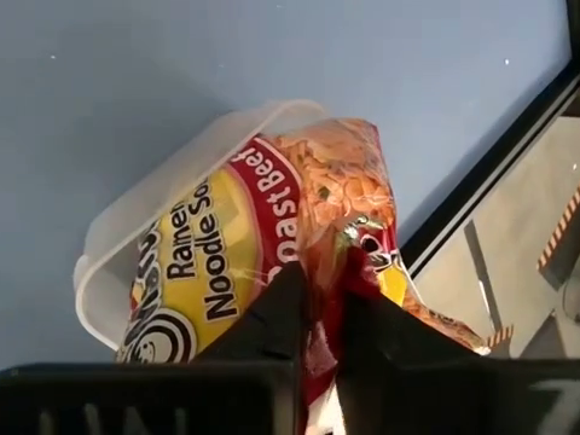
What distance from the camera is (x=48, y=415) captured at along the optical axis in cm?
3.5

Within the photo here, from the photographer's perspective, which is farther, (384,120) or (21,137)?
(384,120)

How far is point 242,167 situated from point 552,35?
36.7 cm

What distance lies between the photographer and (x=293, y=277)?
0.306ft

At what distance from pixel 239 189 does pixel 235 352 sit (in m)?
0.074

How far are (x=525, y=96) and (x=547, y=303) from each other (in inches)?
103.89

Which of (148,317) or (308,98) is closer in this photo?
(148,317)

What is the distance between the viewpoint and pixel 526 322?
2.393 m

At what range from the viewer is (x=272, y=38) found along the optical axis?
215 millimetres

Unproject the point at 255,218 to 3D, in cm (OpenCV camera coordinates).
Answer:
(-1.1, 0.0, 12.1)

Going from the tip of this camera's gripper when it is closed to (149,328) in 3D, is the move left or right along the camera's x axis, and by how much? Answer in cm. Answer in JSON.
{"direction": "left", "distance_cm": 4.8}

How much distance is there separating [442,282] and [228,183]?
1.840 meters

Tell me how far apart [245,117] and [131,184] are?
2.61 inches

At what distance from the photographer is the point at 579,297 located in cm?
271.8

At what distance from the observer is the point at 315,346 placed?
0.085 metres

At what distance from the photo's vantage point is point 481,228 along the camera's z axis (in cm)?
185.3

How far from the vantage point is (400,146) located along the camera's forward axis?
0.955ft

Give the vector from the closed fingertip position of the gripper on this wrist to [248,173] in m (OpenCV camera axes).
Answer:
(-0.022, -0.032, 0.021)

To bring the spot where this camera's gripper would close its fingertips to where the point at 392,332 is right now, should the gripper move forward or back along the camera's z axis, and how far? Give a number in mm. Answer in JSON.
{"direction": "back", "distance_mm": 42}

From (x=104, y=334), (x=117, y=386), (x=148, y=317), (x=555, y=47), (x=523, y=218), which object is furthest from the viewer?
(x=523, y=218)

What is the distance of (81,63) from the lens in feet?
0.559

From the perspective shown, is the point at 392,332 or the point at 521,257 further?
the point at 521,257

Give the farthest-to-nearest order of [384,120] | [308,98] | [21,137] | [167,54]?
[384,120]
[308,98]
[167,54]
[21,137]

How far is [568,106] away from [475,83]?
0.150 m

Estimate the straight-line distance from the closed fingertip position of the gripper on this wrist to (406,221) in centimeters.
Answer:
22.5

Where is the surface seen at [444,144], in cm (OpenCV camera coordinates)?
(12.3, -5.8, 31.6)

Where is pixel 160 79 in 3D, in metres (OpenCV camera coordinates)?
(-0.063, -0.067, 0.190)
